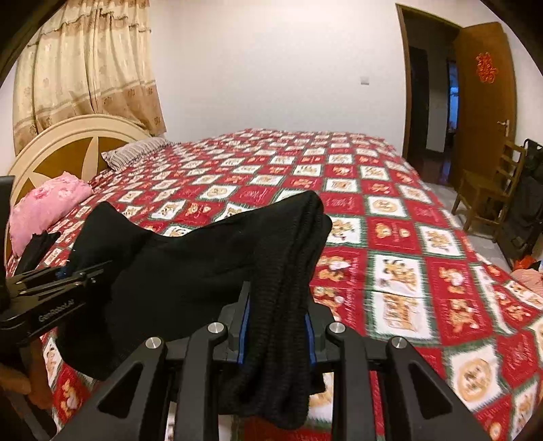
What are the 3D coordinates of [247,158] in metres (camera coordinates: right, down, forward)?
(-0.100, -0.284, 0.754)

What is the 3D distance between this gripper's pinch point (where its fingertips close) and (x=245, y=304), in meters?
0.043

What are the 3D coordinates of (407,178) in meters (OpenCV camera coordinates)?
(0.394, -0.162, 0.510)

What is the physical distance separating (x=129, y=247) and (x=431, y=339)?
33.2 cm

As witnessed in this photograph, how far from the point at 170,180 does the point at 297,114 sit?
5.406ft

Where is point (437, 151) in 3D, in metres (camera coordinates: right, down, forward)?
(3.065, -1.540, 2.780)

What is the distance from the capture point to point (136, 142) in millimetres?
1309

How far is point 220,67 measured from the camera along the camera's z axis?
63.48 inches

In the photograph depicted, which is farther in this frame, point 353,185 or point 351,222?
point 353,185

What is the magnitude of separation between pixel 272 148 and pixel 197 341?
895 mm

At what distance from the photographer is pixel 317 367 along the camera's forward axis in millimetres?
62

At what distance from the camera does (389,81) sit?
140.8 centimetres

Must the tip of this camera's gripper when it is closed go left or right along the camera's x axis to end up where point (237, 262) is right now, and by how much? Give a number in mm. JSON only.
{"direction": "left", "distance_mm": 26}

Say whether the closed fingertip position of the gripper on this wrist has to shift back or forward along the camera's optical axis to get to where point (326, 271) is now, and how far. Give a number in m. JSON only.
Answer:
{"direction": "forward", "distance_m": 0.139}

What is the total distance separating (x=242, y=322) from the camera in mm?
79

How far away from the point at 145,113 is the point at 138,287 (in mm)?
2108

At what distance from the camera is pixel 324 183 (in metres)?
0.501

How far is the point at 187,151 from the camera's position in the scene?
3.564 ft

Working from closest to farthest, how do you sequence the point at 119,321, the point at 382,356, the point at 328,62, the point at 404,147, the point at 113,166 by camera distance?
the point at 382,356, the point at 119,321, the point at 113,166, the point at 328,62, the point at 404,147

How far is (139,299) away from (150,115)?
2.150 metres

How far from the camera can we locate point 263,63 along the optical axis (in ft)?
5.119

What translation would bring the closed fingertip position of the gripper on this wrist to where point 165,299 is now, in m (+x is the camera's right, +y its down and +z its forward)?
(-0.081, 0.012, 0.004)

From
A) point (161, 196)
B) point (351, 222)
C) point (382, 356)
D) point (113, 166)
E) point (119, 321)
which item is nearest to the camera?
point (382, 356)

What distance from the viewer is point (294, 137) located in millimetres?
1078

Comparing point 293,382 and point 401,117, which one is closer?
point 293,382

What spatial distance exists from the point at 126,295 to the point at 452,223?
53.9 cm

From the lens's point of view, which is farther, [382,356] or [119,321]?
[119,321]
